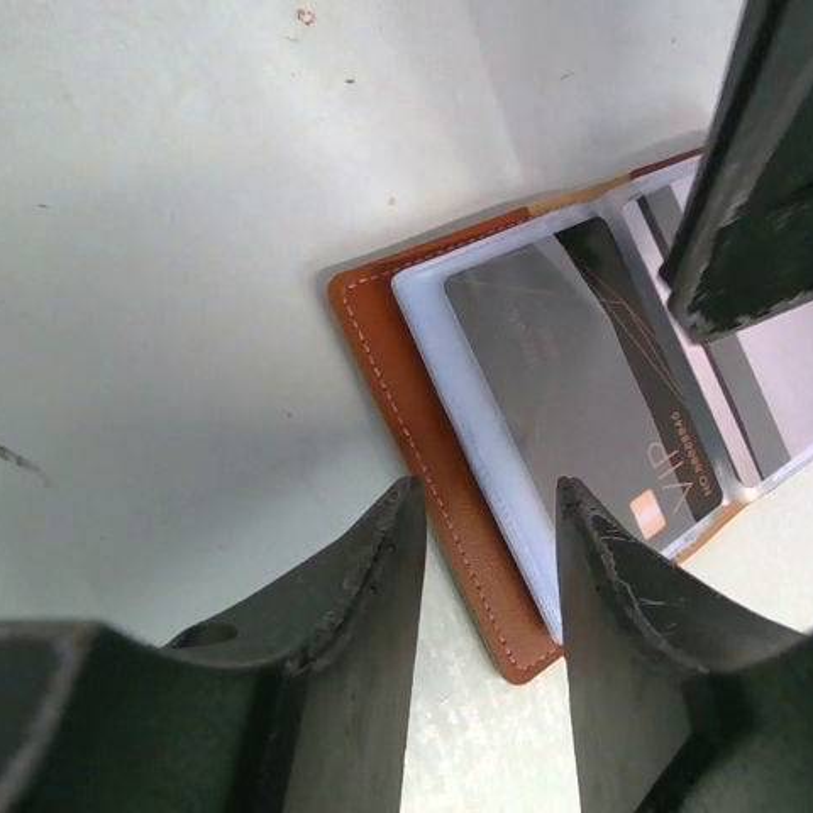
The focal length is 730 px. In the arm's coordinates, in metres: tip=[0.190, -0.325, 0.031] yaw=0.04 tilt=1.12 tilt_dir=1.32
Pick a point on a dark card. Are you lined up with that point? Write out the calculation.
Dark card: pixel (563, 381)
Where the gripper would land if lowered straight down: (448, 499)
Offset right in the picture ≈ 0.028 m
Offset up in the picture ≈ 0.029 m
Picture right, in the arm's axes = (cos(yaw), sin(yaw)) = (cos(0.04), sin(0.04)) = (0.999, 0.040)
Picture up, in the arm's axes = (-sin(yaw), cos(yaw)) = (-0.040, 0.999)
Move = offset right × picture right + offset up × picture up = 0.028 × (0.999, 0.040) + 0.029 × (-0.040, 0.999) = (0.027, 0.030) m
New position = tip + move = (0.190, -0.325) + (0.027, 0.030) = (0.217, -0.295) m
Length of the move = √(0.027² + 0.030²) = 0.040 m
Lined up (within 0.02 m)? 0.040 ≥ 0.02, so no
